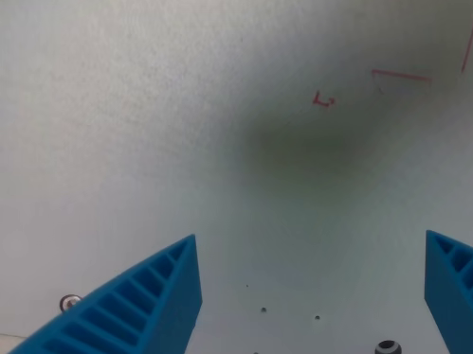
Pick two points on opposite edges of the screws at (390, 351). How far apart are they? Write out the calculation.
Real size: about 1.7 cm
Edge pixels: (374, 351), (401, 351)
Size in pixels = 401 - 374 = 27 px
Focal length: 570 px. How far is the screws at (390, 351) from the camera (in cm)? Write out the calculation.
Depth = focal length * real size / size in pixels = 570 * 1.7 / 27 = 35.9 cm
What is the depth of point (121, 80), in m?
0.30
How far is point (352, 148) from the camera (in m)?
0.31
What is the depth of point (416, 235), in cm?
33.8
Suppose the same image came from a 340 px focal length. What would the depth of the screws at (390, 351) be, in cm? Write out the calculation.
Depth = focal length * real size / size in pixels = 340 * 1.7 / 27 = 21.4 cm
